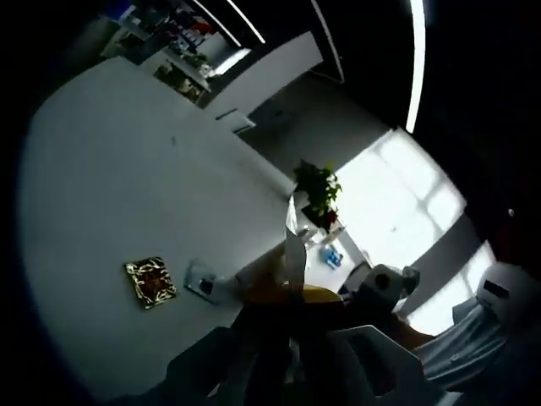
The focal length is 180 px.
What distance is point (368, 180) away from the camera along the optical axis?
240.8cm

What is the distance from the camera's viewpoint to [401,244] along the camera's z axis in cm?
212.7

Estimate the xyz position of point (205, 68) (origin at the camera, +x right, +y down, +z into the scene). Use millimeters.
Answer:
(-2058, -3479, 3070)

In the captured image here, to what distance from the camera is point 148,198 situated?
9.54 inches

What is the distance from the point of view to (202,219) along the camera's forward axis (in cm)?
34.8

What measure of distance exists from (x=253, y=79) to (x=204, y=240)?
8.880ft

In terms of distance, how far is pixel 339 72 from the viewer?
2.375 meters

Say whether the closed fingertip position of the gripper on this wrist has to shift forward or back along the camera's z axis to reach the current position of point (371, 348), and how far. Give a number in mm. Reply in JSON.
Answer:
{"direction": "back", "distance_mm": 80}

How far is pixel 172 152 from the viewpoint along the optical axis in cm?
38.4

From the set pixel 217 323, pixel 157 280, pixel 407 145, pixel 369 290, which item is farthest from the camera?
pixel 407 145

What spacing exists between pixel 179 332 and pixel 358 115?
3.185m

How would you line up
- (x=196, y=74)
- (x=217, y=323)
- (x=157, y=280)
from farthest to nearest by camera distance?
(x=196, y=74), (x=217, y=323), (x=157, y=280)

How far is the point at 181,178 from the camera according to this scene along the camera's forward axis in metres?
0.363

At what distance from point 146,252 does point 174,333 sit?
0.381ft

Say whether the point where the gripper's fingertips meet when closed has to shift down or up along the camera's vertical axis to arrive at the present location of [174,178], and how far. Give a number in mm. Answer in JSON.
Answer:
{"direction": "up", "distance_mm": 118}

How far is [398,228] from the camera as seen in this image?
85.54 inches

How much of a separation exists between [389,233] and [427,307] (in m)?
1.357

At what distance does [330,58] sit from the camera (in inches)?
87.32

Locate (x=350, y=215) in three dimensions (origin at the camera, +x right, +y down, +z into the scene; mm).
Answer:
(871, 98, 2427)

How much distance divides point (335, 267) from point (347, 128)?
236.8 cm

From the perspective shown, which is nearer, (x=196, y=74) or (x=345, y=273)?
(x=345, y=273)

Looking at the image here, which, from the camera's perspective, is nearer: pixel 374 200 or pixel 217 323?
pixel 217 323

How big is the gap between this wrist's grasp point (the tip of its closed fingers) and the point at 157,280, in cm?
18.3

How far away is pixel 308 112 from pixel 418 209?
2.378m

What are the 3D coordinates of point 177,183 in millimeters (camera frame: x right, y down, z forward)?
(-247, -56, 342)

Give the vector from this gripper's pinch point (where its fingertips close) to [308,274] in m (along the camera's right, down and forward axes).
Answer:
(0.077, 0.192, 0.499)
